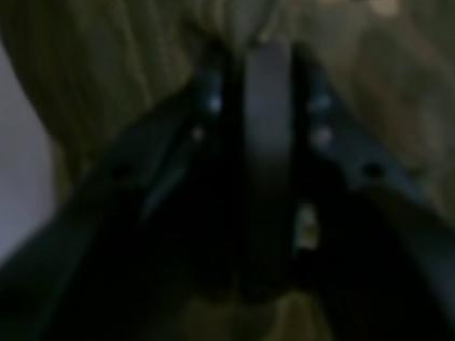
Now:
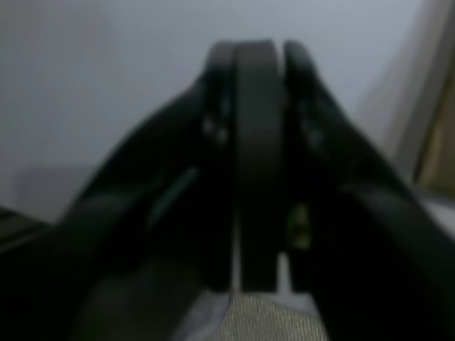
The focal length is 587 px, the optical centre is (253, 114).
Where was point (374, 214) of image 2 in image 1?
on the gripper
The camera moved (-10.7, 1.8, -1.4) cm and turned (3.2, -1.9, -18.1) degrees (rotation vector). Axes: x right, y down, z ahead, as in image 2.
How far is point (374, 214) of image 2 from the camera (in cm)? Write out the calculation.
Match in image 1: it moves with the camera, so can't triangulate
Depth by eye ≈ 7.4 cm
